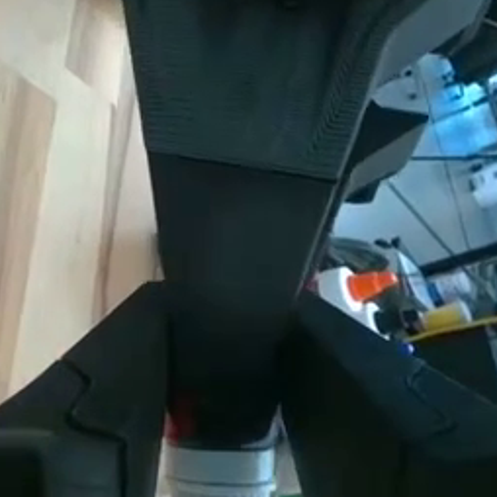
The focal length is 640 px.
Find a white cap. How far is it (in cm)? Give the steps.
Pixel: (220, 478)
Endpoints: (173, 496), (271, 496)
Apparent size = 271 - 173 = 98 px
Real size ≈ 1.5 cm
Depth = focal length * real size / apparent size = 640 * 1.5 / 98 = 9.8 cm
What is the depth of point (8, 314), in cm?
28.7
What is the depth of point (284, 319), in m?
0.091
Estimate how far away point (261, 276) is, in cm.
9.2
